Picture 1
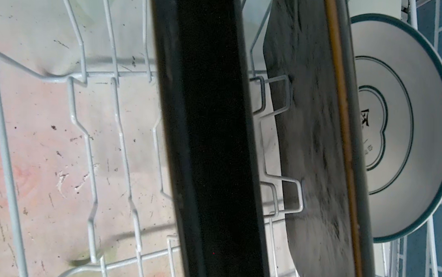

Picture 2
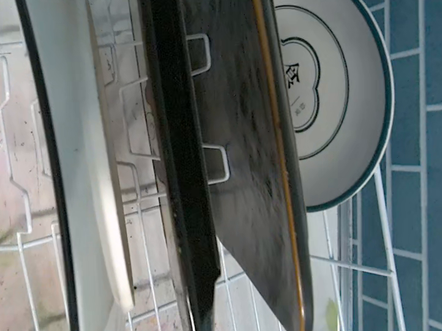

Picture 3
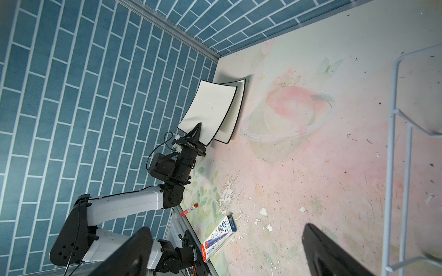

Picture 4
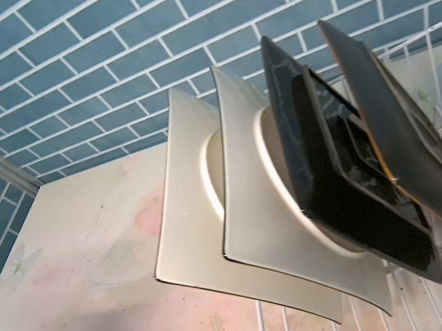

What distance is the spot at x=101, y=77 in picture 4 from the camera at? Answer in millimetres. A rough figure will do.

703 mm

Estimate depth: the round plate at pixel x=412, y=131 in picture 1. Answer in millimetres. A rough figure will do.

198 mm

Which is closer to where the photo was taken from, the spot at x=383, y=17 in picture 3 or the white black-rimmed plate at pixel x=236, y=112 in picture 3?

the spot at x=383, y=17 in picture 3

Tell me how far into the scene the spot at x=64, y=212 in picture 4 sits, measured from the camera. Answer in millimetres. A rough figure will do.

801 mm

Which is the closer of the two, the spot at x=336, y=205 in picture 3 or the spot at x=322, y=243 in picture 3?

the spot at x=322, y=243 in picture 3

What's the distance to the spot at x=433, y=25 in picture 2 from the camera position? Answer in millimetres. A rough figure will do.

529 mm

